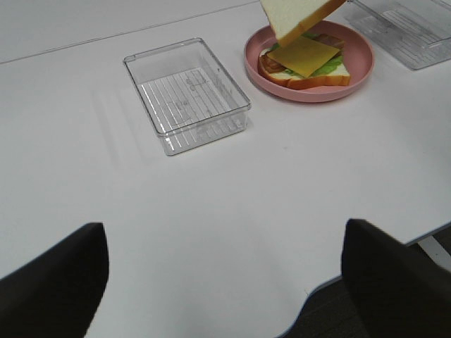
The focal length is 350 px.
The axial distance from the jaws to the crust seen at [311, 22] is 16.6 in.
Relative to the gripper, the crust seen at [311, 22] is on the right.
